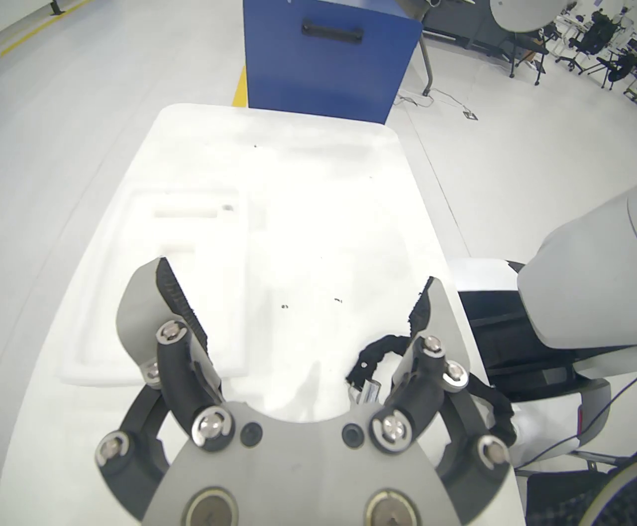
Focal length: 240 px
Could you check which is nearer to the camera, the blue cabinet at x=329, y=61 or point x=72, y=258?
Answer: the blue cabinet at x=329, y=61
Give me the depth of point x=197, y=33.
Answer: 2.20 m
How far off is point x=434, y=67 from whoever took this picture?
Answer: 2.59 m
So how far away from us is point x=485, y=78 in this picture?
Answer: 2.67 m
